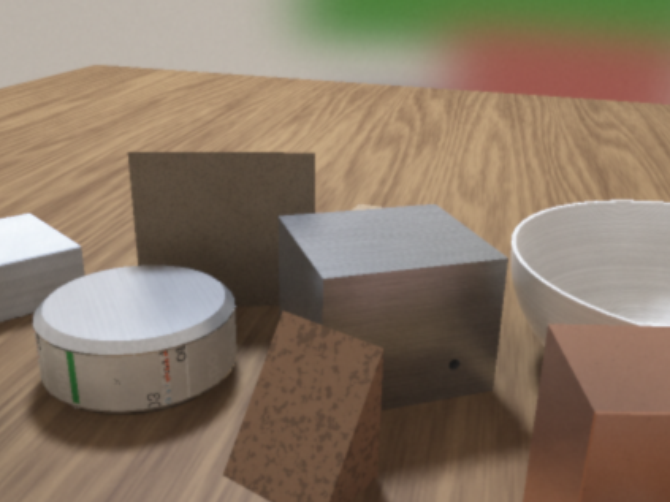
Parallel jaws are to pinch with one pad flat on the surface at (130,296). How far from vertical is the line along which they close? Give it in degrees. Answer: 0 degrees
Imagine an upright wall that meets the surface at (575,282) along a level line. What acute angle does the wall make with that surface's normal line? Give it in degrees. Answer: 50 degrees
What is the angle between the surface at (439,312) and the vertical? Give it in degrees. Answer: 0 degrees
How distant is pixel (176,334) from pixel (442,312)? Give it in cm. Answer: 11.0 centimetres
